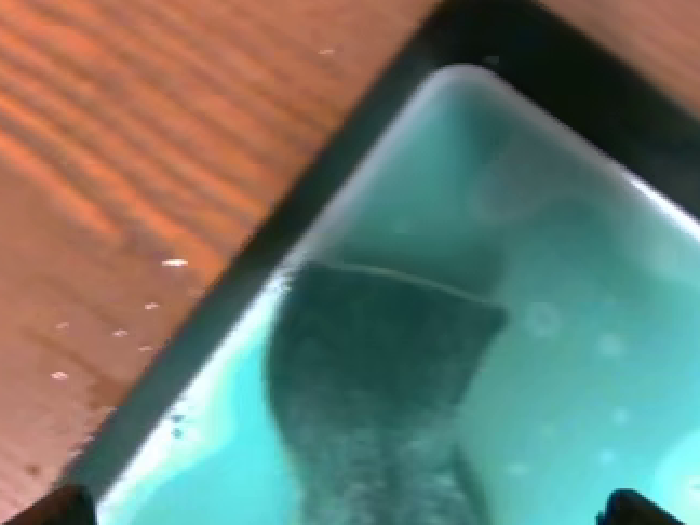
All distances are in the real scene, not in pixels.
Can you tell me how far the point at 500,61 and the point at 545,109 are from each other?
2.3 centimetres

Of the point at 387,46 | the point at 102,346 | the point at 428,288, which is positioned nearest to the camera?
the point at 428,288

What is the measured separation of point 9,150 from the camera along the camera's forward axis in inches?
8.96

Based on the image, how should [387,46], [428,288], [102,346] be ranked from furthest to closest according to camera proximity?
1. [387,46]
2. [102,346]
3. [428,288]

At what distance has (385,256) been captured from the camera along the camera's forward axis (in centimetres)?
22.7

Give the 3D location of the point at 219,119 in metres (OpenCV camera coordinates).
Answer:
(-0.044, -0.048, 0.237)

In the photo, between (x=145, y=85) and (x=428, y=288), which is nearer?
(x=428, y=288)

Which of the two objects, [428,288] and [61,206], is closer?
[428,288]

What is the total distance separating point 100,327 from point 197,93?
8.4 cm

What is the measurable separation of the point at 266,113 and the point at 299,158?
19 mm

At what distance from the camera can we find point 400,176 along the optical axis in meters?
0.232

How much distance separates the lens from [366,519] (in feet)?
0.597

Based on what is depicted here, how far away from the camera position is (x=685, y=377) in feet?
0.750

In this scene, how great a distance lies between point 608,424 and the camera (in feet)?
0.733

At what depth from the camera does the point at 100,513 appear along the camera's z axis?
0.202m

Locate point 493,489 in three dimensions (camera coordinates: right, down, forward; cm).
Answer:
(4.5, 7.0, 21.6)

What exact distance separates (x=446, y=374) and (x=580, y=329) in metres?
0.063

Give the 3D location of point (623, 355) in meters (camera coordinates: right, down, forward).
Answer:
(0.089, 0.030, 0.228)

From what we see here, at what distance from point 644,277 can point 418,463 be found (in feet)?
0.345

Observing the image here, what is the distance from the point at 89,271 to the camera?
0.222 meters

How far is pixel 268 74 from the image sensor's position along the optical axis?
0.794 ft

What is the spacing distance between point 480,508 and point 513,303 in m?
0.065

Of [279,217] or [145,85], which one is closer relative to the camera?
[279,217]
